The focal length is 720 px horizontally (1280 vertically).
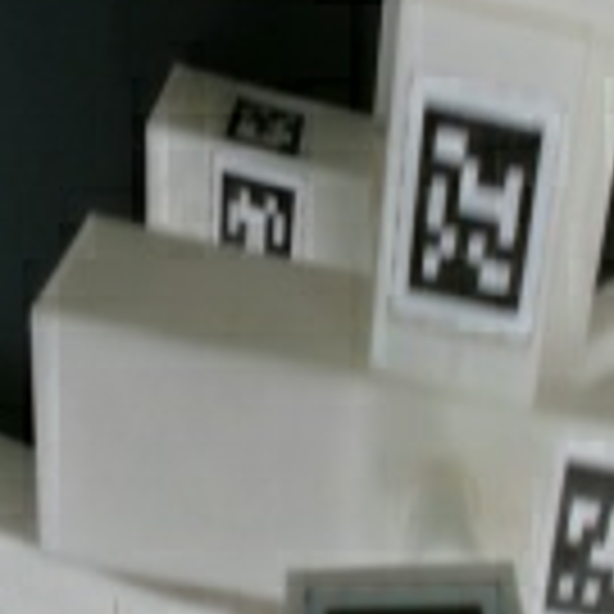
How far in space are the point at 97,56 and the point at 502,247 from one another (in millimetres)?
145

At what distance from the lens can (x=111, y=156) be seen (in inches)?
9.11

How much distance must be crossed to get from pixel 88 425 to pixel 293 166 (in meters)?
0.079

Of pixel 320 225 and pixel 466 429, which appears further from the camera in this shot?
pixel 320 225

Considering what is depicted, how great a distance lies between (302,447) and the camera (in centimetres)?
13.5

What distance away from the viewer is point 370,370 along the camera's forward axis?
0.132 m

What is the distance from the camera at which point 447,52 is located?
4.68 inches

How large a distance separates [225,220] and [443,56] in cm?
9.4

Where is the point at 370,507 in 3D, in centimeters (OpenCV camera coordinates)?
(1.2, 2.2, 13.7)

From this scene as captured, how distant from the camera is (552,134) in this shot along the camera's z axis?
12.1cm

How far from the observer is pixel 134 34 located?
8.78 inches

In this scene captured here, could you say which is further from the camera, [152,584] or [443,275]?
[152,584]

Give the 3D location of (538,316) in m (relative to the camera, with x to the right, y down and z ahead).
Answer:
(0.042, 0.001, 0.128)

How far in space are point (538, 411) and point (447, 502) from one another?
20mm

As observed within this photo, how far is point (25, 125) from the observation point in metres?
0.232

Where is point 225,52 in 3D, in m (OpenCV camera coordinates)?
(-0.025, -0.043, 0.222)

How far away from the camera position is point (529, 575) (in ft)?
0.458

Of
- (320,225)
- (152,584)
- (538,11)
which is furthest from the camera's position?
(152,584)

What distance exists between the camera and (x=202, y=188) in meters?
0.199

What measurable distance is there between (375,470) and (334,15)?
0.105 meters

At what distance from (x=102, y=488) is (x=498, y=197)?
0.259 feet

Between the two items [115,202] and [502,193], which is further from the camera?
[115,202]

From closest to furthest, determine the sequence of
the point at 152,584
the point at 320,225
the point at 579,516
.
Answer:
the point at 579,516
the point at 320,225
the point at 152,584
